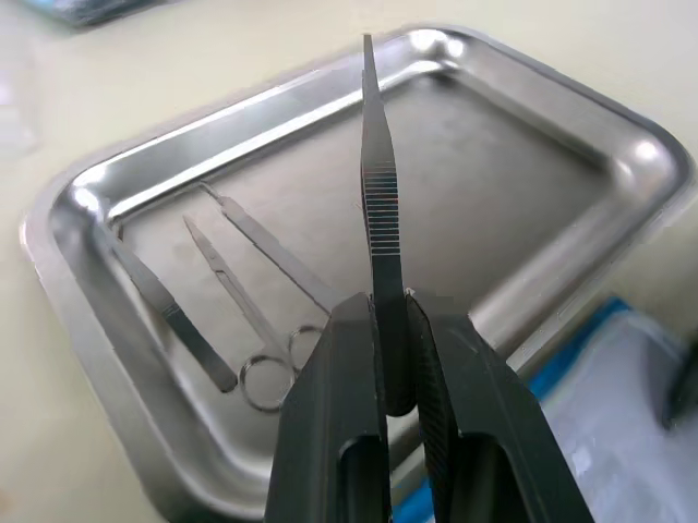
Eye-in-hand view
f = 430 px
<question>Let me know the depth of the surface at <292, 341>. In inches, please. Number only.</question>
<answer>7.5</answer>
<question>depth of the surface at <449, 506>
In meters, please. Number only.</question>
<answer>0.066</answer>
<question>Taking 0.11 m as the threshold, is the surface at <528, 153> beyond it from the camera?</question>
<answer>Yes</answer>
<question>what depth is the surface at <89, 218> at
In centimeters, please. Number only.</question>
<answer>21.9</answer>
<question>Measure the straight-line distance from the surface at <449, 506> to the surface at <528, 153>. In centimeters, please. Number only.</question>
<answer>25.1</answer>
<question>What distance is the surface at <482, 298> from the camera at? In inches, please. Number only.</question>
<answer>7.9</answer>
